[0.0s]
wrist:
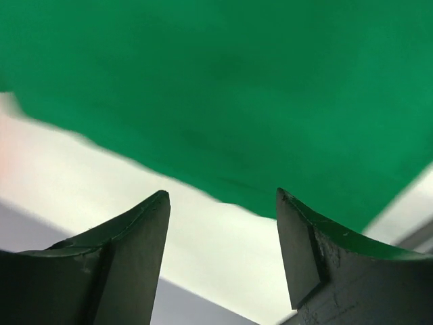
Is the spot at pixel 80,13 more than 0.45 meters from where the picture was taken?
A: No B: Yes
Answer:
A
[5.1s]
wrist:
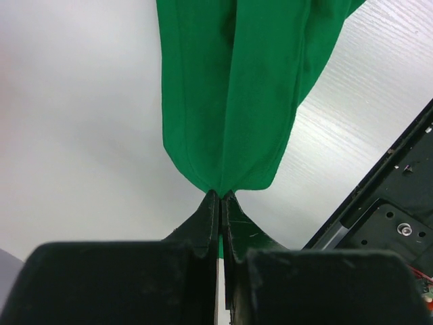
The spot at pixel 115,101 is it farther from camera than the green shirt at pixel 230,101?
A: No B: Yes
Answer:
B
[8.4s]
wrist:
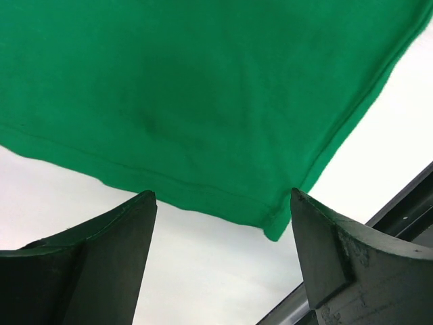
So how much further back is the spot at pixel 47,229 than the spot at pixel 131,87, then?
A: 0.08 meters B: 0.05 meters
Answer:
A
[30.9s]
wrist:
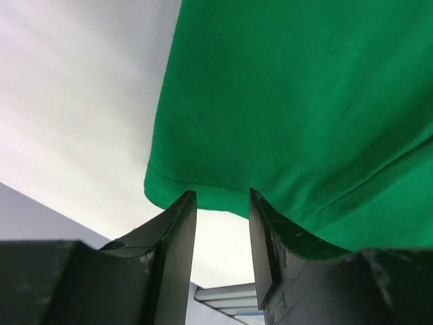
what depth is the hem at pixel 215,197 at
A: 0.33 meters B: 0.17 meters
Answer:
B
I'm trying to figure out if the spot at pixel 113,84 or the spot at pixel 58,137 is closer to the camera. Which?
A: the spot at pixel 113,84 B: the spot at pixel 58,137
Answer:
A
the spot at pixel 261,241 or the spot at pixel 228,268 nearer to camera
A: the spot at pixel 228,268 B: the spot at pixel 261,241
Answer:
B
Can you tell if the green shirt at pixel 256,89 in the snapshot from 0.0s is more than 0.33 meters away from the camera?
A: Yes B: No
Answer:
B
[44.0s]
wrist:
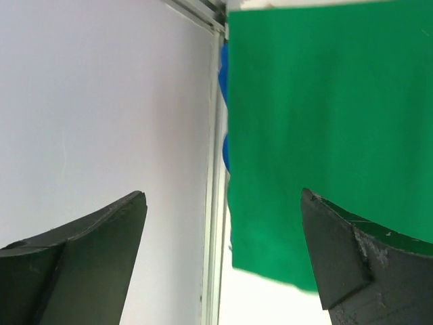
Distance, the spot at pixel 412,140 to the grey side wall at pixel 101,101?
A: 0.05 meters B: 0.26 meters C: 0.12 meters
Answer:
B
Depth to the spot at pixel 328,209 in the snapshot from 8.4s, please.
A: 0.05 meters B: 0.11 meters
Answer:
B
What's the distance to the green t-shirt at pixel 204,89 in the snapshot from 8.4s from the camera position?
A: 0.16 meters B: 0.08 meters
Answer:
A
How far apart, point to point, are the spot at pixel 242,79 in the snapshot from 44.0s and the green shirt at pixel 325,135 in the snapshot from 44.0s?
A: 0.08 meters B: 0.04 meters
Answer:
A
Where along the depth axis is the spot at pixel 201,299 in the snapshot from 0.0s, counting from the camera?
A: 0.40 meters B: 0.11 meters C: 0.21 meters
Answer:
A
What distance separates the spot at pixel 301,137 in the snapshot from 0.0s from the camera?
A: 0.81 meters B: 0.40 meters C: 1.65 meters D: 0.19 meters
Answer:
D
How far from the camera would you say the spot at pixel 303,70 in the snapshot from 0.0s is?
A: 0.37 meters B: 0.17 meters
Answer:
B
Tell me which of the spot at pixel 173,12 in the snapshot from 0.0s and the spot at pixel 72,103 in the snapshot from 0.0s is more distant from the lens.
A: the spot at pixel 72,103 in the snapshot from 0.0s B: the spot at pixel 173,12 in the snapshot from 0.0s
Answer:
A
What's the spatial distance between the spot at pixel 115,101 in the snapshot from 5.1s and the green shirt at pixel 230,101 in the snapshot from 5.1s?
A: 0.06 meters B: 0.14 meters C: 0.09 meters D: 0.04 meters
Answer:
B
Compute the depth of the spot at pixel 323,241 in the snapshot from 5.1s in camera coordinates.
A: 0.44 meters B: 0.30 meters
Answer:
B
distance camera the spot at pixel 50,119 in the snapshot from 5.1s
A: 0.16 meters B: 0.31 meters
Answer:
B
